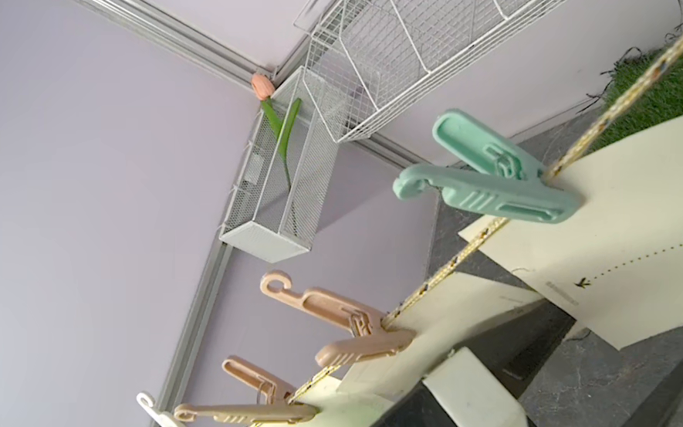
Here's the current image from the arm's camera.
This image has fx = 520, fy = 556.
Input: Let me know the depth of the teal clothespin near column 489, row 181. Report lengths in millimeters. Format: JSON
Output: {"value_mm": 166}
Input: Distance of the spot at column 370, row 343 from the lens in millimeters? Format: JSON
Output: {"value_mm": 233}
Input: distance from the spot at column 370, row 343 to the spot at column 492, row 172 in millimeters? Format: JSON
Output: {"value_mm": 94}
